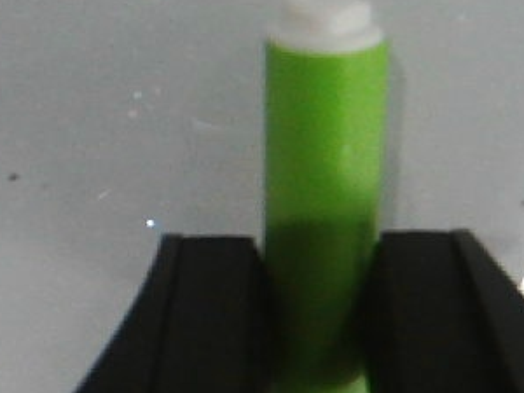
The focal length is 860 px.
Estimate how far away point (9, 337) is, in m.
0.13
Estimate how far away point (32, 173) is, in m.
0.12
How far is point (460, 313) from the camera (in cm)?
9.6
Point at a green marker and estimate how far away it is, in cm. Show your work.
Location: (327, 46)
Edge pixels: (264, 248), (372, 249)
Span in pixels = sqrt((372 - 264)^2 + (249 - 248)^2) = 108 px
True span: about 1.3 cm
Distance from the camera = focal length * true span / span in pixels = 860 * 1.3 / 108 = 10.4 cm
